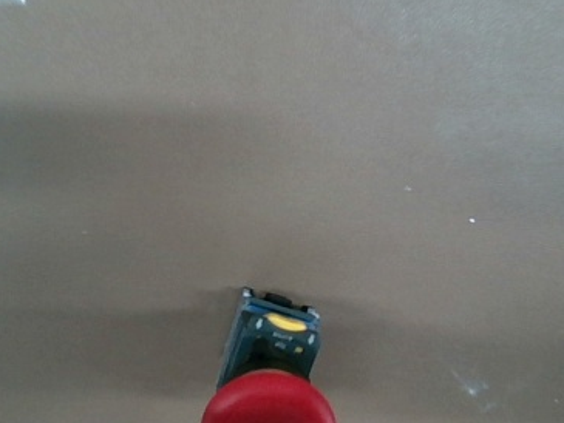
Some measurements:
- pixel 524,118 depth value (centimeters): 22
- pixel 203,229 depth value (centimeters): 23
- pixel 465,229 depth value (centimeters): 23
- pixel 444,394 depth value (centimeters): 25
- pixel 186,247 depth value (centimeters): 23
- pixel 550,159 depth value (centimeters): 23
